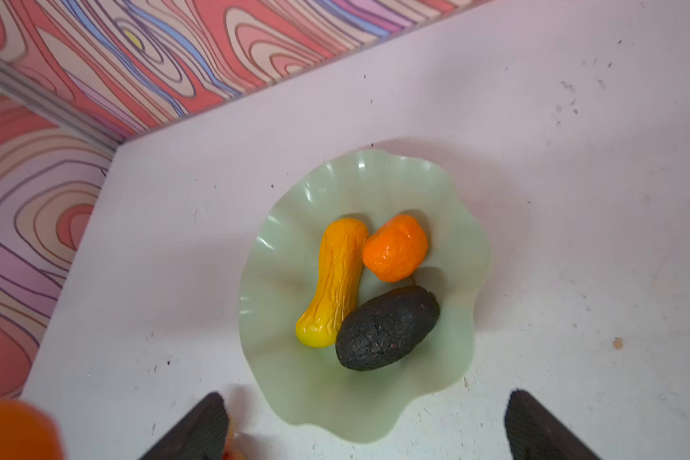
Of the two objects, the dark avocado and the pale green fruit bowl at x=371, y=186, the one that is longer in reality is the pale green fruit bowl.
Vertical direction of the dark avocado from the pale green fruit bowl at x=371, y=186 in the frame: down
